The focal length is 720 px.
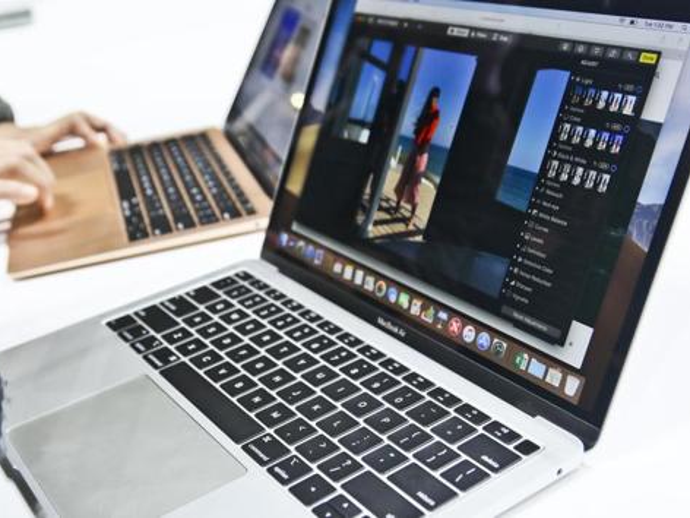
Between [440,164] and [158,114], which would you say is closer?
[440,164]

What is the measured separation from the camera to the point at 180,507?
0.36m

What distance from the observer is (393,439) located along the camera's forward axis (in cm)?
39

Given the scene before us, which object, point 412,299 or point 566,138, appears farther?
point 412,299

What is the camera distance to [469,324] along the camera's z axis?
463 millimetres

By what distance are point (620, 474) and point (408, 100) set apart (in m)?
0.28

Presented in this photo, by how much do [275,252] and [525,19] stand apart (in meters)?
0.27

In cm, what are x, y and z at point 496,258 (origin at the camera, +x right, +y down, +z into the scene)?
(9, 0, 45)

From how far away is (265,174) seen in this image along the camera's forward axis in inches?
29.8

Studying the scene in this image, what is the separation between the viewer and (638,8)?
0.41 metres

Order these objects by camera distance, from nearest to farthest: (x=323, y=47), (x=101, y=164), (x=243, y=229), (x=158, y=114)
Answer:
(x=323, y=47) → (x=243, y=229) → (x=101, y=164) → (x=158, y=114)

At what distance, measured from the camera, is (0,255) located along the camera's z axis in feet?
2.25

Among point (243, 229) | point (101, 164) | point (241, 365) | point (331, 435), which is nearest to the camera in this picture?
point (331, 435)

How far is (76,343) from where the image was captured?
0.53 m

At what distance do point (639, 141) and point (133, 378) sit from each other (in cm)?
34

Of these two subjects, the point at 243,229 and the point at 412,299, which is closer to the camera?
the point at 412,299

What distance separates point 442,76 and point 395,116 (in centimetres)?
5

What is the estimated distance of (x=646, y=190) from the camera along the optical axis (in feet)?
1.28

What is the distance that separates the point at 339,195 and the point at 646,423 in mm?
269

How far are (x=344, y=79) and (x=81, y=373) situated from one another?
304mm

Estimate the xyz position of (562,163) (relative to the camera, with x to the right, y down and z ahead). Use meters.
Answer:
(0.12, -0.06, 0.42)

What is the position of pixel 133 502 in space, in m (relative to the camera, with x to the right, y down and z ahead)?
(-0.11, 0.13, 0.37)

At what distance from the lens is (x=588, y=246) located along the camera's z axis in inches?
16.2
